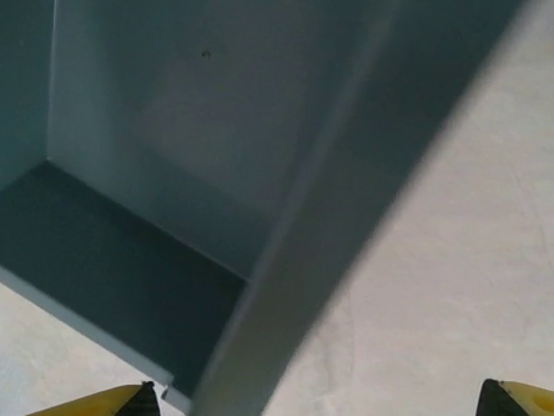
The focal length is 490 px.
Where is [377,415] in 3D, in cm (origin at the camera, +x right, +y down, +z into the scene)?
(5.1, 10.6, 24.4)

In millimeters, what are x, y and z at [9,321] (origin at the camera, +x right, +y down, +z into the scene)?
(-189, 81, 356)

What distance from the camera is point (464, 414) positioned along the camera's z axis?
0.717ft

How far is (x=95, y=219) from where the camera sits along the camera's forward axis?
9.04 inches

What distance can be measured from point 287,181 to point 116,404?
12.5 centimetres

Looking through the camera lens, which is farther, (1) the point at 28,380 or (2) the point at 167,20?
(1) the point at 28,380

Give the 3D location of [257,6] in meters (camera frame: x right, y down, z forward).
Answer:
(-0.006, -0.066, 0.164)

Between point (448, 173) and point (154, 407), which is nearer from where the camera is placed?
point (154, 407)

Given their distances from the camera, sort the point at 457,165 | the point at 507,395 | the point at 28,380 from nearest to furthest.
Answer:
the point at 507,395 → the point at 457,165 → the point at 28,380

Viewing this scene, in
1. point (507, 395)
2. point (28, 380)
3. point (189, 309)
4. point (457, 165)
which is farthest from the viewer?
point (28, 380)

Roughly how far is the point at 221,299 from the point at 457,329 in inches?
4.01

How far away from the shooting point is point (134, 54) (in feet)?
0.639

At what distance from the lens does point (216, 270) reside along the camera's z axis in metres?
0.229

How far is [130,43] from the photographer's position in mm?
193

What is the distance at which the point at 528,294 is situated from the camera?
17.4 centimetres

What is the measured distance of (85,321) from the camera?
196mm

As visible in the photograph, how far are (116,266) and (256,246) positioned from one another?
6.1 cm

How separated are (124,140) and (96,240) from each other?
0.046 meters

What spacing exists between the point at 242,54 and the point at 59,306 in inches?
4.78

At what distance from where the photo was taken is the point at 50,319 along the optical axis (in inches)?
13.00

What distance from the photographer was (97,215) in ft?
0.761

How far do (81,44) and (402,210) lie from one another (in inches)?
5.59

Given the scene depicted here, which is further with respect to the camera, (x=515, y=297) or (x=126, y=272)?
(x=126, y=272)
